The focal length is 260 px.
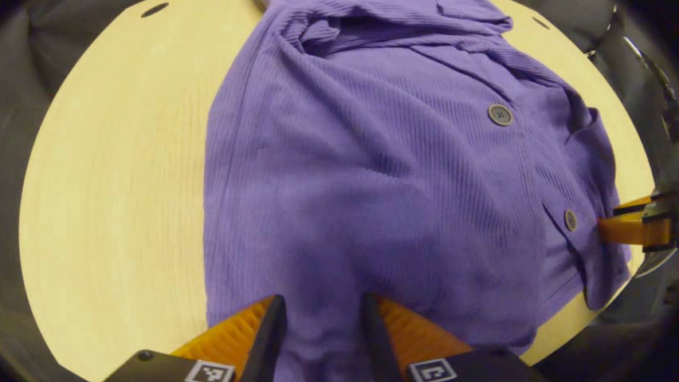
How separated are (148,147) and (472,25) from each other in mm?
371

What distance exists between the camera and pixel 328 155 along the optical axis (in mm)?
168

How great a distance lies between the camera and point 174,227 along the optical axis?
15.8 cm

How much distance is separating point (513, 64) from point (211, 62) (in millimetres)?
339

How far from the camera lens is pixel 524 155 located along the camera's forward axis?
0.177m

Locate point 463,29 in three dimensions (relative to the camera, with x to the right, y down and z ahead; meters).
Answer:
(0.143, -0.204, 0.204)

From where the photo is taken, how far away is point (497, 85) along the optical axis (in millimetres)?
202

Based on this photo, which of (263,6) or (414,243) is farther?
(263,6)

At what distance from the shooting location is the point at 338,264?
15.2 cm

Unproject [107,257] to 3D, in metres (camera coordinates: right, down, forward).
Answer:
(-0.199, 0.065, 0.144)

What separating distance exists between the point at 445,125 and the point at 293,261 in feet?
0.500

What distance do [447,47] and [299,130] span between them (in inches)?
7.71

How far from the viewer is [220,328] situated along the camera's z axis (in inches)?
3.72

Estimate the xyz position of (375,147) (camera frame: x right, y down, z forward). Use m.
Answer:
(0.025, -0.033, 0.168)

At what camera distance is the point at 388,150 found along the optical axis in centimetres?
16.8

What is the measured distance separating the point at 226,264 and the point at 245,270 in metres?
0.014

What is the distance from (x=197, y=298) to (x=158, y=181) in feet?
0.357

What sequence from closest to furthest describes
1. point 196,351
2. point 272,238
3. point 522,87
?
point 196,351 → point 272,238 → point 522,87

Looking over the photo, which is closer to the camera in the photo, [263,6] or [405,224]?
[405,224]

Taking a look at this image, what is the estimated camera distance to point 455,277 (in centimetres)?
14.9

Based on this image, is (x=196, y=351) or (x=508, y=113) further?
(x=508, y=113)

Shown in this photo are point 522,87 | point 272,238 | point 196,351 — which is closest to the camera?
point 196,351

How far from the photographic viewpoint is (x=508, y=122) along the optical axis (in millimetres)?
189
